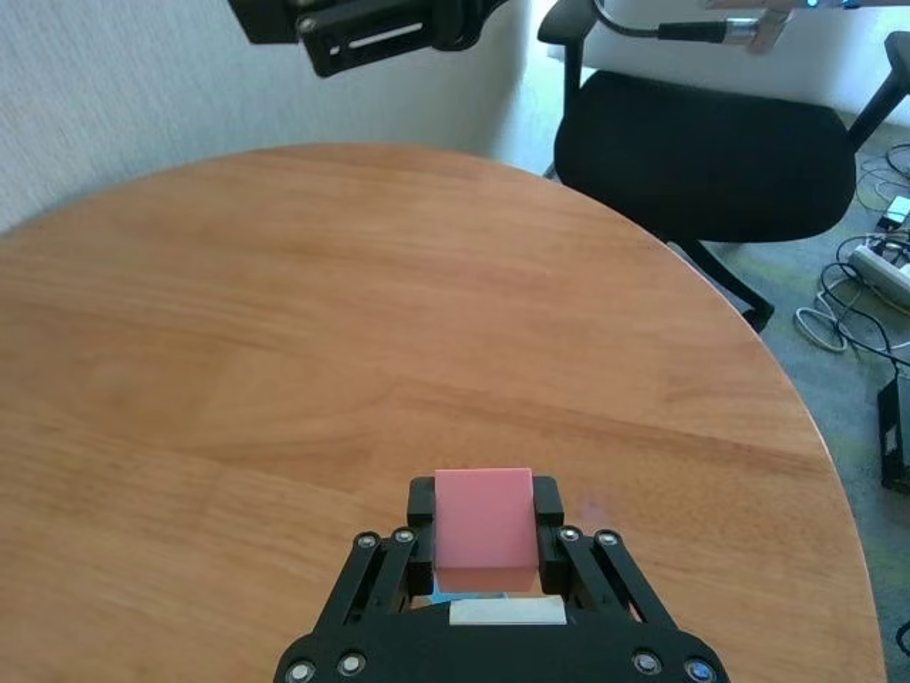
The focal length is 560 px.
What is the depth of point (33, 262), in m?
0.399
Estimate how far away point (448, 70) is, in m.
0.948
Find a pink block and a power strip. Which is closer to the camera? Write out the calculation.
Pink block: pixel (485, 505), depth: about 16.5 cm
Power strip: pixel (889, 278), depth: about 141.4 cm
Compare the depths: 16.5 < 141.4
Closer to the camera: pink block
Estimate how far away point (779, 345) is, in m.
1.354
